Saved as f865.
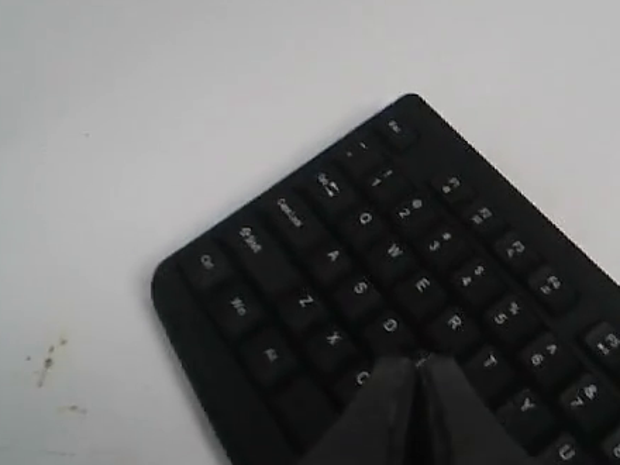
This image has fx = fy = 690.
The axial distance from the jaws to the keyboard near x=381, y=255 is 14.4 cm.
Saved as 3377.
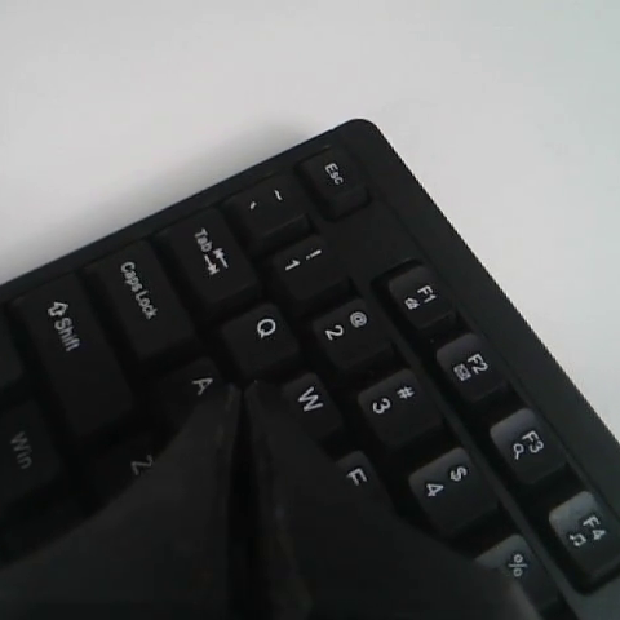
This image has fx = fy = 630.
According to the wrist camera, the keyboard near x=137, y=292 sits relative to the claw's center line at 2.0 cm up.
